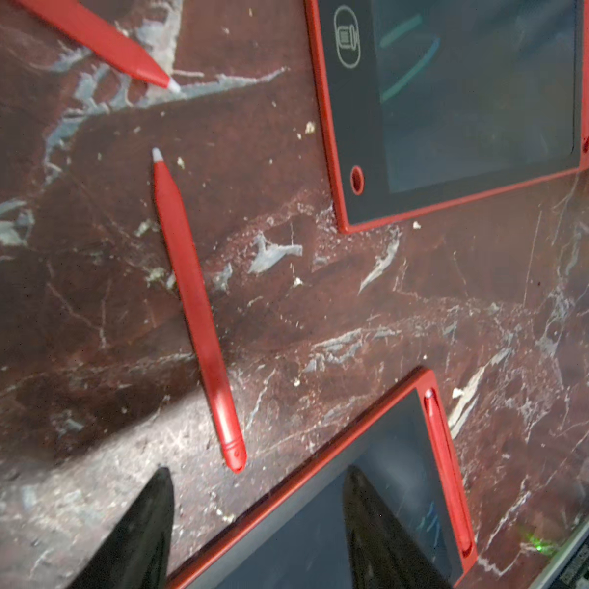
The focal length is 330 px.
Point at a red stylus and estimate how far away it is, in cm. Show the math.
Position in the image: (167, 197)
Endpoints: (154, 148), (239, 472)
Span in the image = sqrt((239 - 154)^2 + (472 - 148)^2) = 335 px
Actual span ≈ 11.8 cm
Distance from the camera = focal length * actual span / span in the image = 330 * 11.8 / 335 = 11.6 cm
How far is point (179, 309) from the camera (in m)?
0.120
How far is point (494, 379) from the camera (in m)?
0.214
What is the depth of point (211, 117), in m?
0.118
